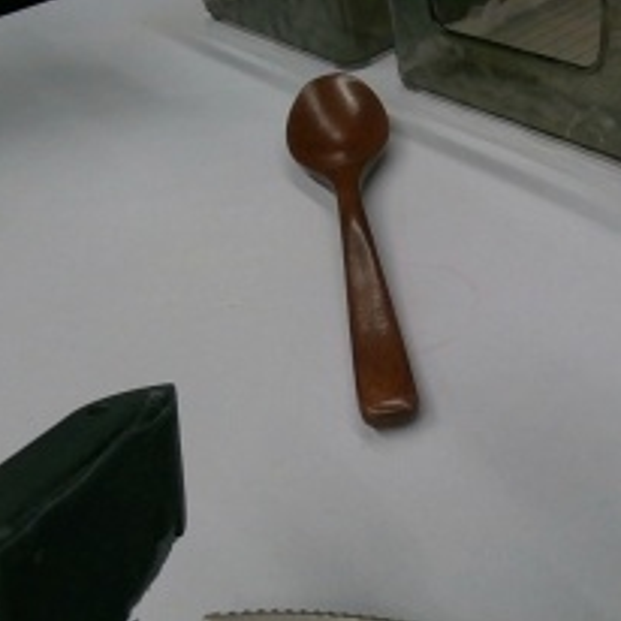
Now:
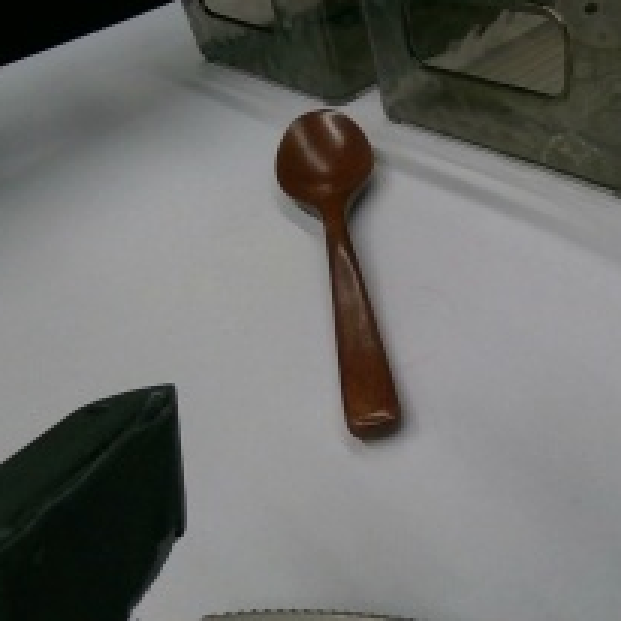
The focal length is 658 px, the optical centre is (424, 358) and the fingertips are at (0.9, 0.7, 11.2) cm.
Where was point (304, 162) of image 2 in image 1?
[316, 129]
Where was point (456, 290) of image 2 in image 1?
[476, 272]
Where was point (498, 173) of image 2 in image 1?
[521, 148]
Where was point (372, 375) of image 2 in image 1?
[387, 360]
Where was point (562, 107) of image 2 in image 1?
[593, 79]
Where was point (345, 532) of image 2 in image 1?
[357, 527]
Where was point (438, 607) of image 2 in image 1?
[455, 612]
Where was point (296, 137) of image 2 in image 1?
[309, 101]
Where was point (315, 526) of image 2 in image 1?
[325, 520]
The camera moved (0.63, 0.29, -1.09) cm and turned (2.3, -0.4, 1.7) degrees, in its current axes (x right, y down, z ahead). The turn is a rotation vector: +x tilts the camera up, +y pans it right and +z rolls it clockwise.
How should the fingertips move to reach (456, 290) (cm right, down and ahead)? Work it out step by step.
Same point in image 1: (476, 272)
Lens distortion: small
With the camera's turn undone = (476, 272) rotated by (-2.3, 0.4, -1.7) degrees = (478, 297)
Shift in x = 478 - 456 = 22 px
Pixels from centre = 478 - 424 = 54 px
Depth = (focal length · move right - pixels from centre · move ahead) / shift = (658 · 0.63 - 54 · (-1.09)) / 22 = (414.54 - (-58.86)) / 22 = 473.4 / 22 = 21.5 cm
Right of the camera = (x - centre x) · depth / focal length = (456 - 424) · 21.5 / 658 = 1.0 cm
Down from the camera = (y - centre y) · depth / focal length = (290 - 358) · 21.5 / 658 = -2.2 cm
Offset = (right, down, depth) - fingertips = (1.0, -2.2, 21.5) - (0.9, 0.7, 11.2) = (0.1, -2.9, 10.3) cm
If I closed now, would that point be between the fingertips? no
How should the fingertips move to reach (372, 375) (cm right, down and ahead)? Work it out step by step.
Same point in image 1: (387, 360)
Lens distortion: small
With the camera's turn undone = (387, 360) rotated by (-2.3, 0.4, -1.7) degrees = (392, 387)
Shift in x = 392 - 372 = 20 px
Pixels from centre = 392 - 424 = -32 px
Depth = (focal length · move right - pixels from centre · move ahead) / shift = (658 · 0.63 - (-32) · (-1.09)) / 20 = (414.54 - 34.88) / 20 = 379.66 / 20 = 19.0 cm
Right of the camera = (x - centre x) · depth / focal length = (372 - 424) · 19.0 / 658 = -1.5 cm
Down from the camera = (y - centre y) · depth / focal length = (375 - 358) · 19.0 / 658 = 0.5 cm
Offset = (right, down, depth) - fingertips = (-1.5, 0.5, 19.0) - (0.9, 0.7, 11.2) = (-2.4, -0.2, 7.8) cm
If I closed now, would that point be between the fingertips? no
